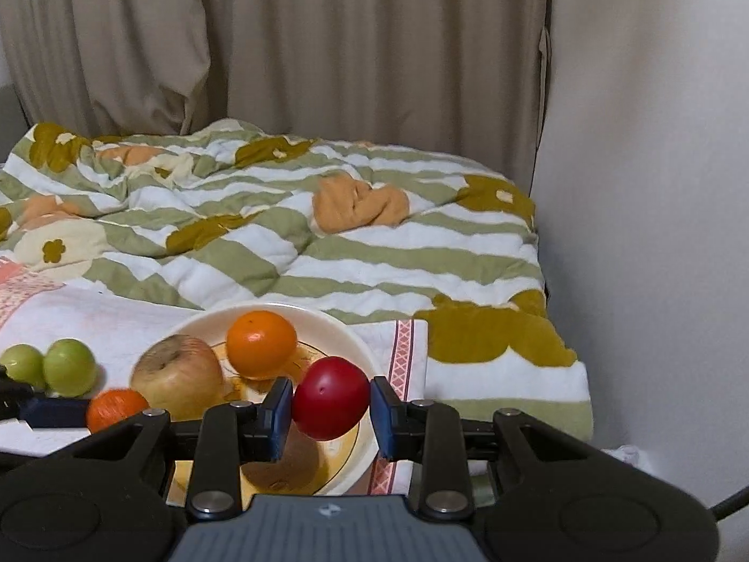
> If an object at the centre and the large yellowish fruit near (178, 373) were listed from left to right, would the large yellowish fruit near (178, 373) be listed before or after the centre object?
[A] before
[B] after
[A]
> Dragging the large yellowish fruit near (178, 373) to the right in the image: toward the centre or away from the centre?
[A] away from the centre
[B] toward the centre
[B]
